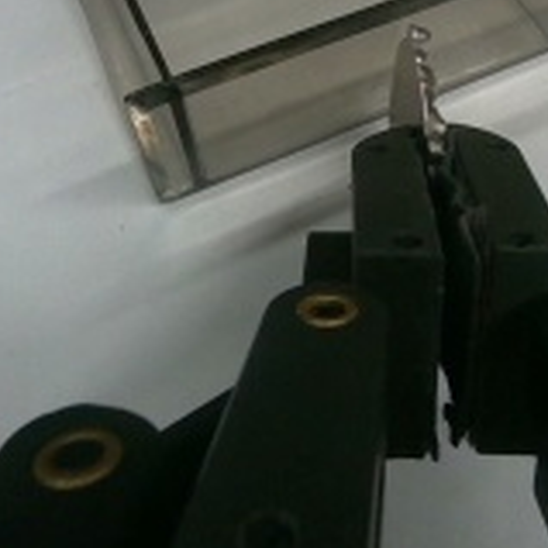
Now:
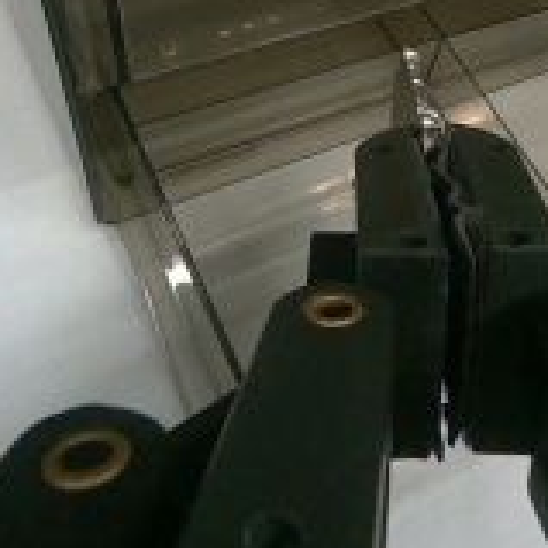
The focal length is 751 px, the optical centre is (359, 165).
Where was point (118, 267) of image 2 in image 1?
[72, 12]
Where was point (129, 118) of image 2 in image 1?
out of view
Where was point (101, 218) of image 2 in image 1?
out of view
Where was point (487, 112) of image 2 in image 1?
out of view
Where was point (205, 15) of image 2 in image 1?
out of view
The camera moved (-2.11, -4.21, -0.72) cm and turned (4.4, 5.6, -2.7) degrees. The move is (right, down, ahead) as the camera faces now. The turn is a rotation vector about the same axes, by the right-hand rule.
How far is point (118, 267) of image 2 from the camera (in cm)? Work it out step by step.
In image 1: (72, 12)
Lens distortion: small
With the camera's turn undone = (72, 12) rotated by (-4.4, -5.6, 2.7) degrees = (-4, 51)
Parallax in y = 51 - 267 = -216 px
Pixels from centre = 51 - 165 = -114 px
Depth = (focal length · move down - pixels from centre · move ahead) / parallax = (751 · (-4.21) - (-114) · (-0.72)) / (-216) = (-3161.71 - 82.08) / (-216) = -3243.79 / (-216) = 15.0 cm
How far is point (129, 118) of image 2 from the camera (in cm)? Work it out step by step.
In image 1: out of view, so can't triangulate
Depth by eye ≈ 13.1 cm
